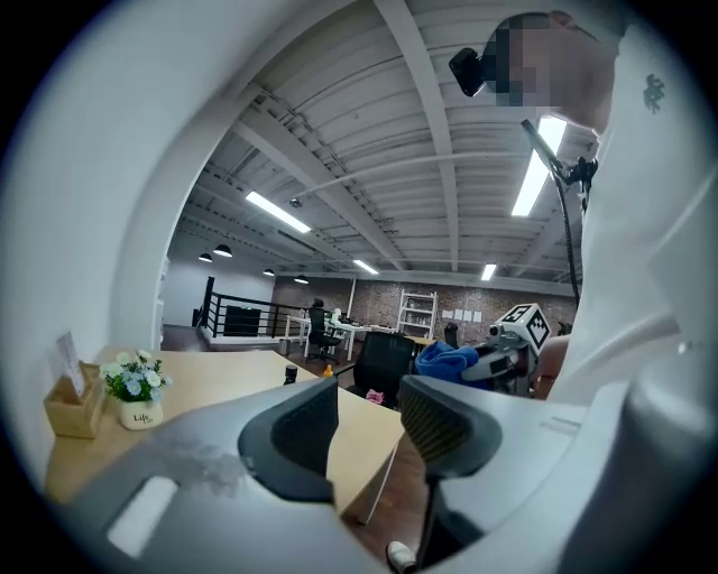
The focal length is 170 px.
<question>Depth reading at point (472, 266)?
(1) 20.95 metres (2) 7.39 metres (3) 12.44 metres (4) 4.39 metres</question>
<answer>4</answer>
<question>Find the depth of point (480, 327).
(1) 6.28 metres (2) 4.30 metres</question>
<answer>2</answer>
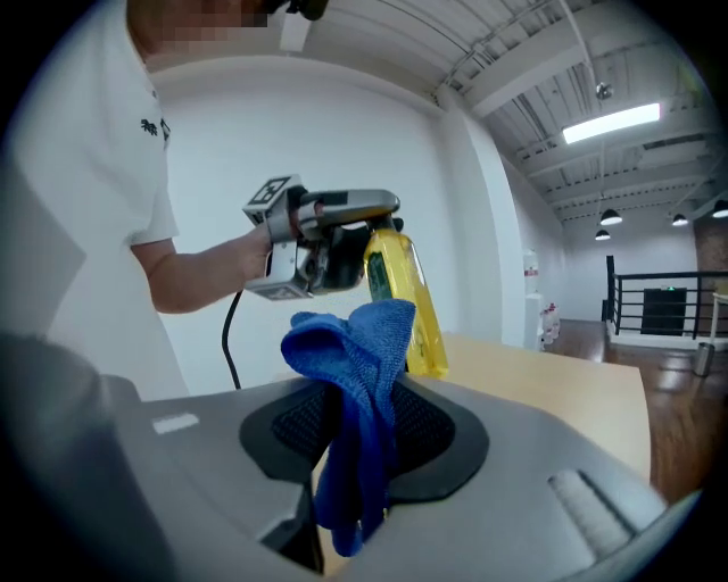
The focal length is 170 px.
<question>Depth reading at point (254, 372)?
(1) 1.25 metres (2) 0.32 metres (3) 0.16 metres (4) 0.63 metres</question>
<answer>4</answer>
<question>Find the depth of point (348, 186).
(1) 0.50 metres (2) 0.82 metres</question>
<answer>2</answer>
